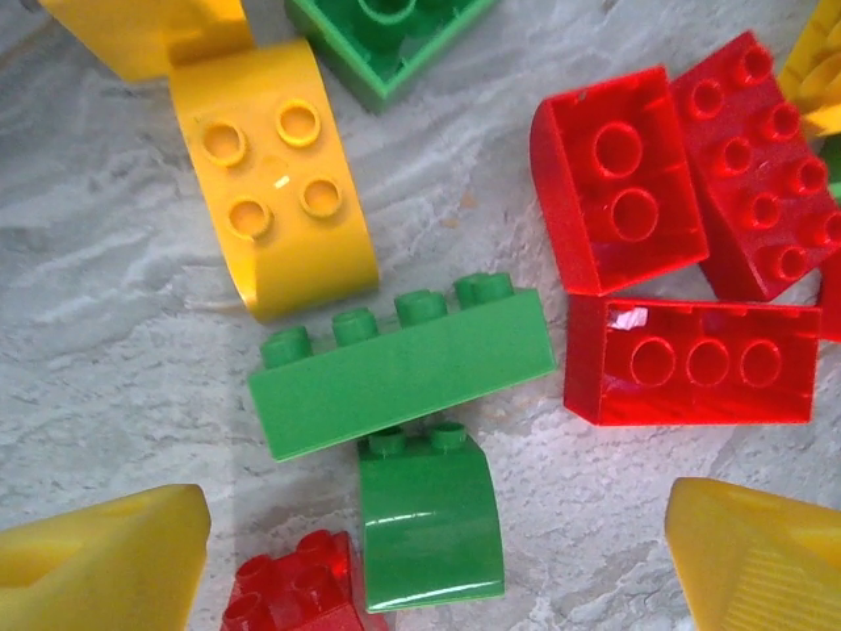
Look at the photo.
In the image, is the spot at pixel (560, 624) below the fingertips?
Yes.
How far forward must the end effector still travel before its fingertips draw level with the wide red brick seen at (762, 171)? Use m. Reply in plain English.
The forward offset of the wide red brick seen at (762, 171) from the gripper's fingertips along the gripper's axis is 0.067 m.
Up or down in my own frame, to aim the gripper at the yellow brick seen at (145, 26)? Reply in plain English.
In gripper coordinates, pointing straight at the yellow brick seen at (145, 26) requires the gripper to move up.
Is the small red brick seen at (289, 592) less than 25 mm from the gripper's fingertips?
No.
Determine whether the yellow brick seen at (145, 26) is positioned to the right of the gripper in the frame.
No.
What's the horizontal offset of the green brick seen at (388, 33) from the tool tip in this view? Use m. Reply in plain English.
To line the gripper up with the green brick seen at (388, 33), it needs to move 0.011 m to the left.
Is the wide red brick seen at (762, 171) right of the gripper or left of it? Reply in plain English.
Relative to the gripper, the wide red brick seen at (762, 171) is on the right.
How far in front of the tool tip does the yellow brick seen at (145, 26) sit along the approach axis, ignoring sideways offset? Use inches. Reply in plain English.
The approach-axis offset between the TCP and the yellow brick seen at (145, 26) is 1.8 in.
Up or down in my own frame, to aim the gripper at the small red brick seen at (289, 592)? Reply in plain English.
To aim directly at the small red brick seen at (289, 592), the end effector must shift, in its own frame, down.
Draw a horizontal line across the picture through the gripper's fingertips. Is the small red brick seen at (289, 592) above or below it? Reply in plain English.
The small red brick seen at (289, 592) appears below the gripper's fingertips in the picture.
